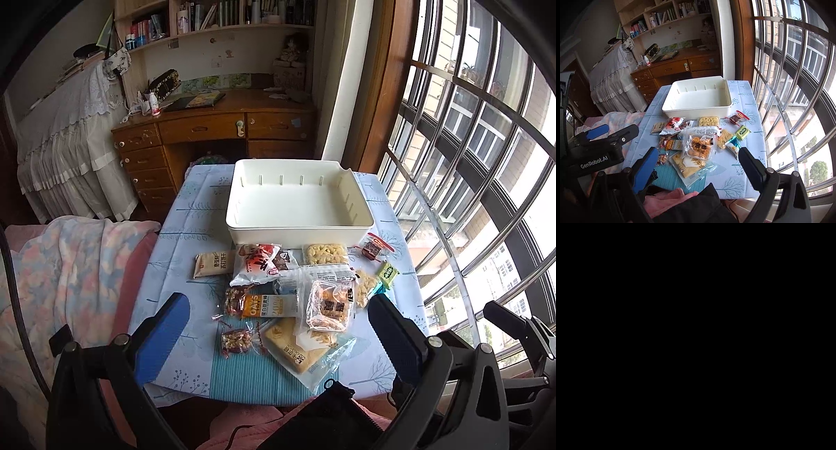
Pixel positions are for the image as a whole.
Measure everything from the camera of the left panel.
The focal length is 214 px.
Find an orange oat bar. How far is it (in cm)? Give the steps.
Position in the image: (268, 306)
Edge pixels: (268, 294), (268, 318)
Size in pixels = 318 - 294 = 24 px
Real size ≈ 4.2 cm
Distance from the camera = focal length × real size / size in pixels = 214 × 4.2 / 24 = 37.5 cm
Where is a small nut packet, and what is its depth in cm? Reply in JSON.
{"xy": [237, 341], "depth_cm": 32.4}
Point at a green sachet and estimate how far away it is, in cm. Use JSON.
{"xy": [388, 272], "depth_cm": 42.7}
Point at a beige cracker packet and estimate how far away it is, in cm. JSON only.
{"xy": [213, 265], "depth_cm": 41.9}
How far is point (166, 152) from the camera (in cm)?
104.2
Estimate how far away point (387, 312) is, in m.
0.088
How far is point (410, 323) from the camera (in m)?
0.076
